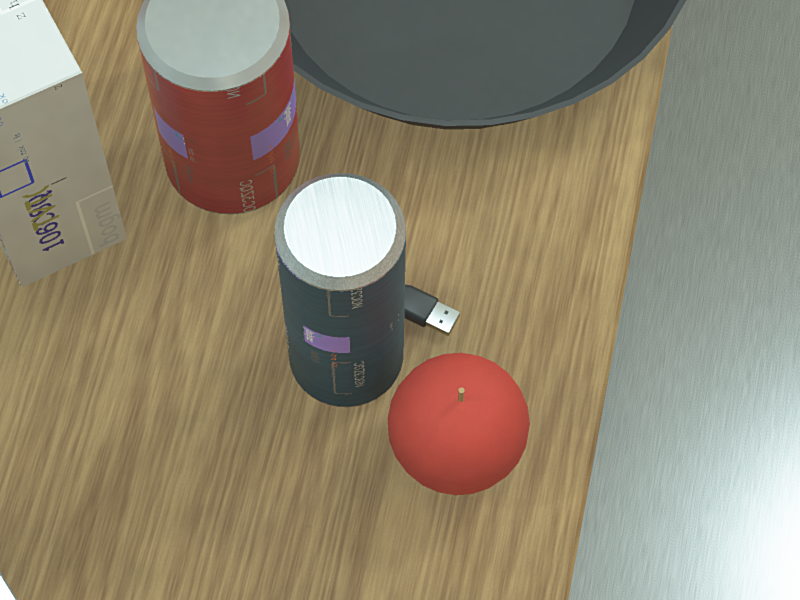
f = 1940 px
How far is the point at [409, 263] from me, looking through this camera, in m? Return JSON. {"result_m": 0.920}
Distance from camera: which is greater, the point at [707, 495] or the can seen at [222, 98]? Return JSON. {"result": "point at [707, 495]"}
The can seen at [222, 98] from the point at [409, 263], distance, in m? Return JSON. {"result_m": 0.140}
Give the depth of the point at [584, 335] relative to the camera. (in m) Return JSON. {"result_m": 0.904}
